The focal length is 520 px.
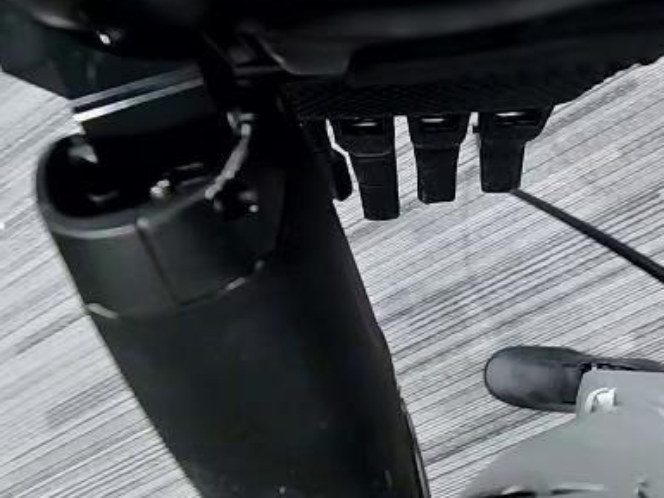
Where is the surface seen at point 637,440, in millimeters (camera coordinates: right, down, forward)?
(147, 92, 242)

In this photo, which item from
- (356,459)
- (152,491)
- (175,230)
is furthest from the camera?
(152,491)

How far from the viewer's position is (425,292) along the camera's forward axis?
2.098 ft

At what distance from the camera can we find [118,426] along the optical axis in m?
0.772

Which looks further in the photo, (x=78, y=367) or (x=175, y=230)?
(x=78, y=367)

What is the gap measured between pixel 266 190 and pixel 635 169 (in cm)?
63.8

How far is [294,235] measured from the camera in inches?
2.70

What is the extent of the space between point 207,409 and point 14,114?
1009mm

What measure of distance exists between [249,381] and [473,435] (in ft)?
1.939

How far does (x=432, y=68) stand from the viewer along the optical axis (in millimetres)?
61

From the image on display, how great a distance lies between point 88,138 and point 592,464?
0.205 m

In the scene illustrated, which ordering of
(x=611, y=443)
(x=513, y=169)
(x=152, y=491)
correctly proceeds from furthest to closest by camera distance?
(x=152, y=491), (x=611, y=443), (x=513, y=169)

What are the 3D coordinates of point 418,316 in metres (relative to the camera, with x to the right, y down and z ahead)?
(0.107, 0.083, 0.641)

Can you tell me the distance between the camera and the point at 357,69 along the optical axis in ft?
0.199

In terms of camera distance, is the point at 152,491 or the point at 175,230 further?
the point at 152,491

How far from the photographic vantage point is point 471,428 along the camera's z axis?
1.970 feet

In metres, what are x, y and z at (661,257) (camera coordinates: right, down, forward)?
(0.373, 0.010, 0.562)

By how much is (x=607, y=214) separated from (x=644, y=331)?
138 millimetres

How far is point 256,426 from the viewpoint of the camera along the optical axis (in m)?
0.073

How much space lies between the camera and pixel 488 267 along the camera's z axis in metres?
0.614

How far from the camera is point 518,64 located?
6.1 cm

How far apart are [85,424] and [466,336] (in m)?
0.561

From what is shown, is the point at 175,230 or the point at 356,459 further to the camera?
the point at 356,459
